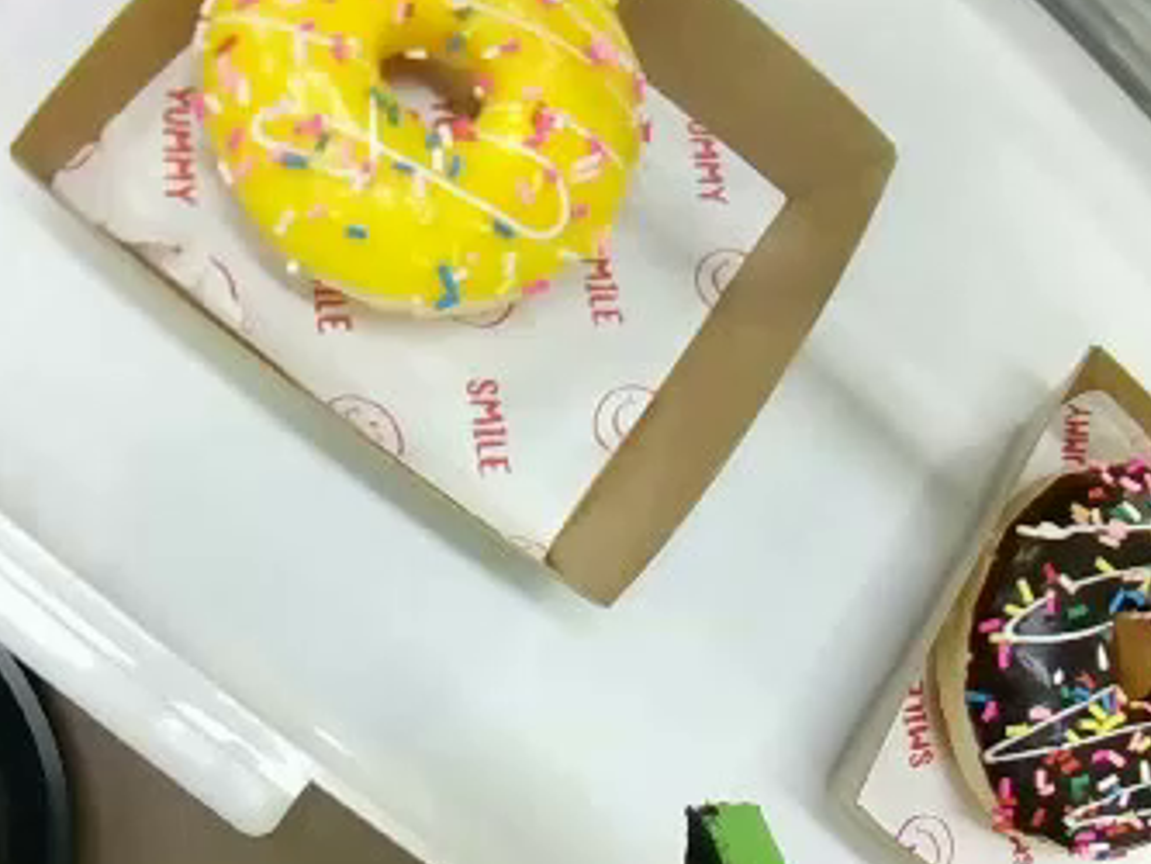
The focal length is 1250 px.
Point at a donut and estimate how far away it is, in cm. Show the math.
Pixel: (419, 212)
Edge pixels: (202, 100), (637, 100)
Size in pixels = 637 - 202 = 435 px
Actual size ~ 8.8 cm
Depth = focal length * actual size / size in pixels = 1250 * 8.8 / 435 = 25.3 cm
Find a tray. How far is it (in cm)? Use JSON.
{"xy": [267, 623], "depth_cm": 24.3}
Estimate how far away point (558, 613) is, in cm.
25.8
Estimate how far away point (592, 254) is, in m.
0.25
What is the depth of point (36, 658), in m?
0.22
